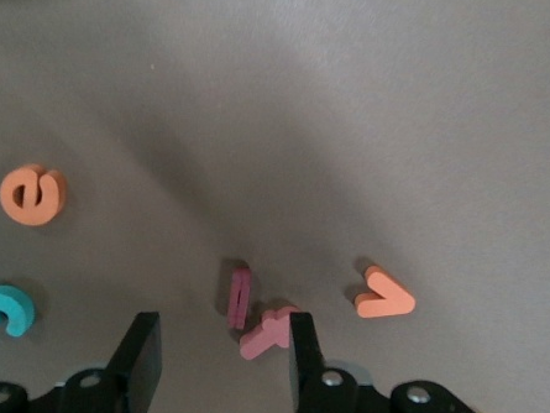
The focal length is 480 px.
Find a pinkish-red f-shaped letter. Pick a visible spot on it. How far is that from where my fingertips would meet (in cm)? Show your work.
Where the fingertips would meet: pixel (223, 338), depth ≈ 16.4 cm
Pinkish-red f-shaped letter: pixel (268, 330), depth ≈ 21.6 cm
Ahead = object depth − fingertip depth = 21.6 − 16.4 = 5.2 cm
Right of the fingertips ≈ 1.7 cm
Down from the fingertips ≈ 1.6 cm
Straight-line distance = √(ahead² + right² + down²) = √(5.2² + 1.7² + 1.6²) = 5.7 cm
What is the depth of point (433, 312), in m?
0.218
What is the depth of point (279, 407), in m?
0.231
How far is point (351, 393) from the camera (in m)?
0.110
